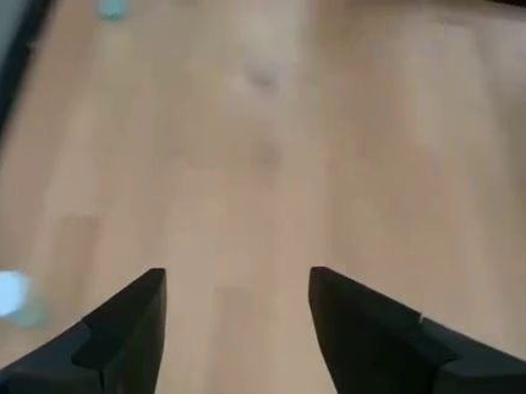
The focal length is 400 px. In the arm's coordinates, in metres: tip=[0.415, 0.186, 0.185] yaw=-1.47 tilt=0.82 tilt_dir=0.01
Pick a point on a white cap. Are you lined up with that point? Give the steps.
White cap: pixel (1, 294)
Where the gripper would land if lowered vertically: (199, 364)
Offset right in the picture ≈ -0.120 m
Offset up in the picture ≈ 0.030 m
Picture right, in the arm's axes = (cos(yaw), sin(yaw)) = (cos(-1.47), sin(-1.47)) = (0.101, -0.995)
Picture up, in the arm's axes = (-sin(yaw), cos(yaw)) = (0.995, 0.101)
Move = offset right * picture right + offset up * picture up = -0.120 * (0.101, -0.995) + 0.030 * (0.995, 0.101) = (0.018, 0.122) m
Goal = tip + move = (0.415, 0.186) + (0.018, 0.122) = (0.433, 0.308) m
Length of the move = sqrt(0.018^2 + 0.122^2) = 0.123 m
Lined up (within 0.02 m)? 0.123 >= 0.02, so no
